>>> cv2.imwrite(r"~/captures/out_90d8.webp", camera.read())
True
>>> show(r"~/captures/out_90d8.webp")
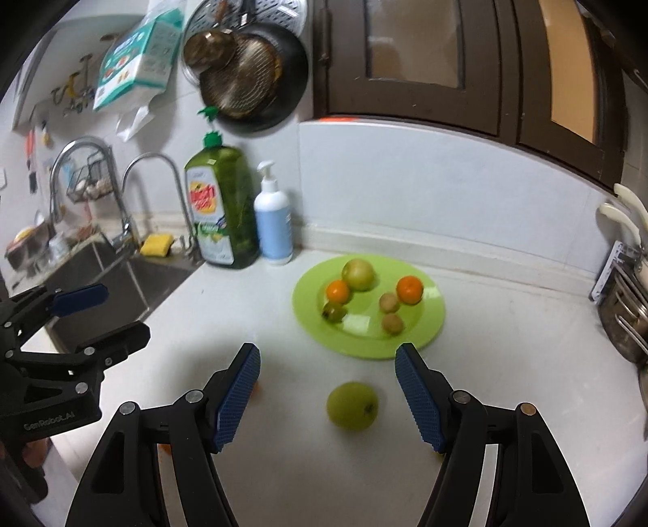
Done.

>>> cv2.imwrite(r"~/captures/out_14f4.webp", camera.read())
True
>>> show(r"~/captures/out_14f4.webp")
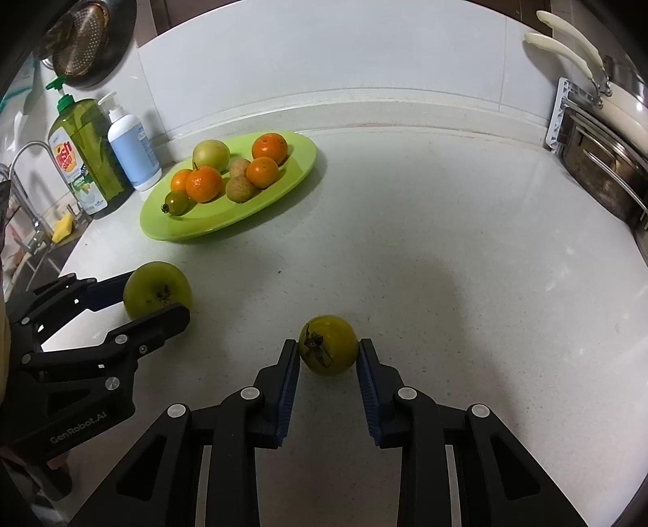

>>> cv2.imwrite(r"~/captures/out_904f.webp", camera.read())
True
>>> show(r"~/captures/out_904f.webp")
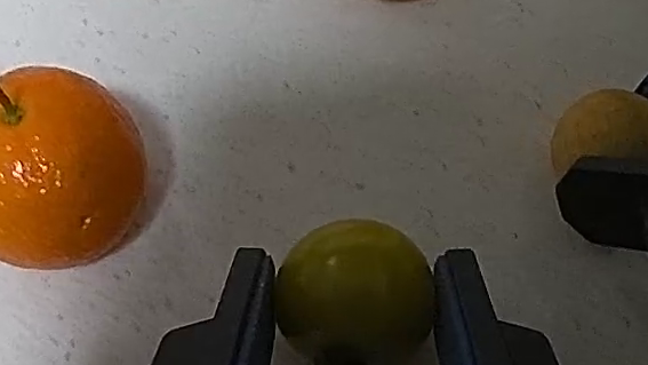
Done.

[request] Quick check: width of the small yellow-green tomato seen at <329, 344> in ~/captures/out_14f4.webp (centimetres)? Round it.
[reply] The small yellow-green tomato seen at <329, 344> in ~/captures/out_14f4.webp is roughly 3 centimetres across.
